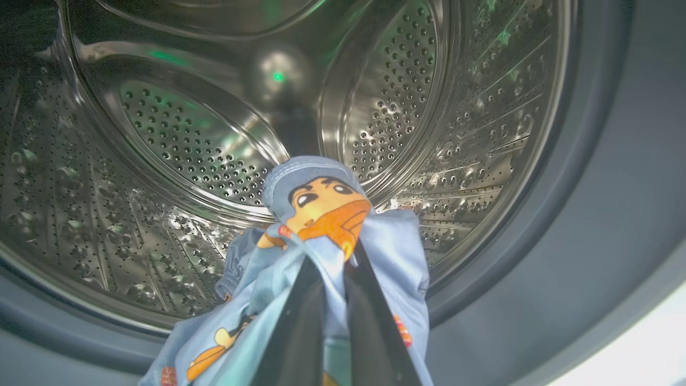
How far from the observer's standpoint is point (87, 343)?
0.14m

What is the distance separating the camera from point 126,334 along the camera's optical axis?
0.16 m

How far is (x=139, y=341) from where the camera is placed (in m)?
0.16

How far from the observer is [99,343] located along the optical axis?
0.478 feet

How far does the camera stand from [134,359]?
154 millimetres

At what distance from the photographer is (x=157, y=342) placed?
0.17m

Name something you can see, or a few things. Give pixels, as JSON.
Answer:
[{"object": "grey gasket", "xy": [590, 214]}, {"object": "clothes", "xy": [332, 209]}]

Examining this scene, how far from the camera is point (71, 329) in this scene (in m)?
0.14

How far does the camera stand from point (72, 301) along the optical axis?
0.15m

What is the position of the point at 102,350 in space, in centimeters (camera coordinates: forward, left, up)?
(14.4, 13.9, -9.5)
